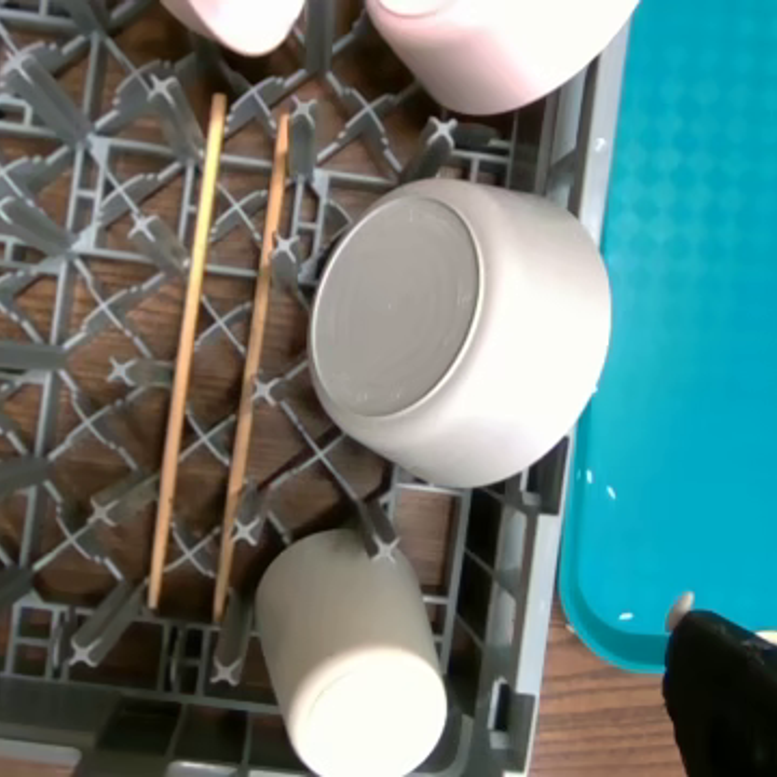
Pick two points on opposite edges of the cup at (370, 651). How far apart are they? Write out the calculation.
Physical size ≈ 6.2 cm
Edges: (270, 678), (431, 636)
Size in pixels = √((431 − 270)² + (678 − 636)²) = 166 px
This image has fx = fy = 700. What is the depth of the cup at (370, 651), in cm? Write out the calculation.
Distance from the camera = focal length × physical size ÷ size in pixels = 700 × 6.2 ÷ 166 = 26.1 cm
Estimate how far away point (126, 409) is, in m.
0.339
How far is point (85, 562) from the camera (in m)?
0.333
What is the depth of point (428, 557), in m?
0.350
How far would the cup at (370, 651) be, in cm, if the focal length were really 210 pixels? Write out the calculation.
Distance from the camera = focal length × physical size ÷ size in pixels = 210 × 6.2 ÷ 166 = 7.8 cm
